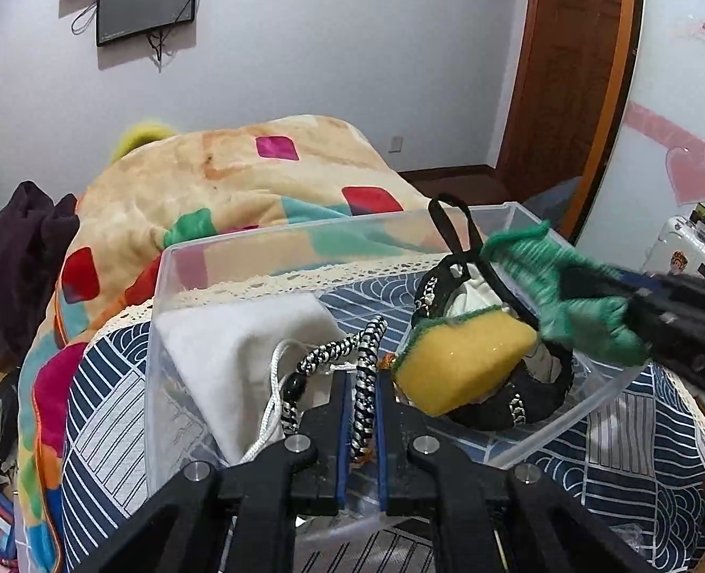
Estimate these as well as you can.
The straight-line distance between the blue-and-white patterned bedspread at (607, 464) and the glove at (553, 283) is 133 mm.
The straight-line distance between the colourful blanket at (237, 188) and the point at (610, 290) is 531 mm.
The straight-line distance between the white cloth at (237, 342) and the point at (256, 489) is 60 mm.
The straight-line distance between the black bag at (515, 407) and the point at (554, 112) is 2081 mm.
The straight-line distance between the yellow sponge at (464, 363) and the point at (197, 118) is 1434 mm.
